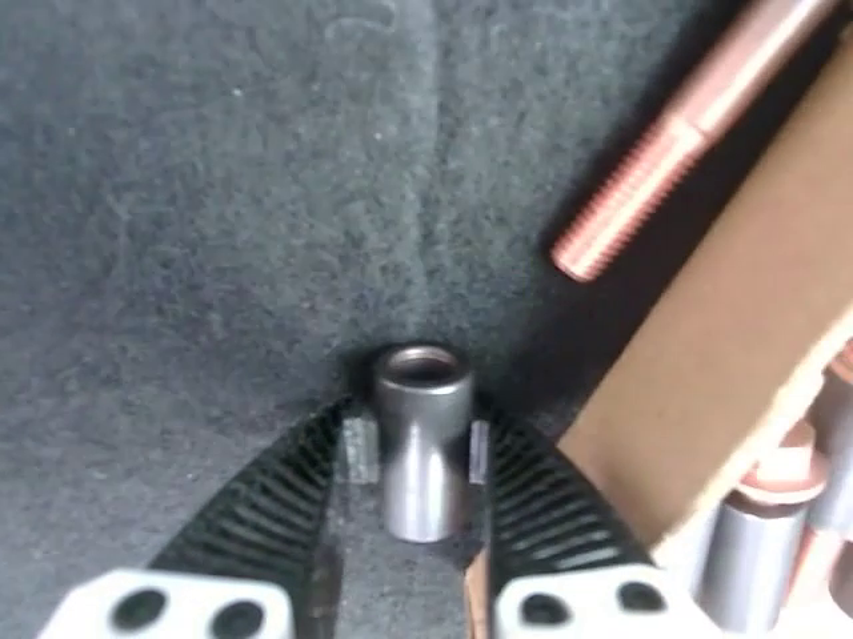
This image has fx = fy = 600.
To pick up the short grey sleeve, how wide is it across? 1.8 cm
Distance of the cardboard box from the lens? 11.5 cm
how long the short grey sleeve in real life 4.3 cm
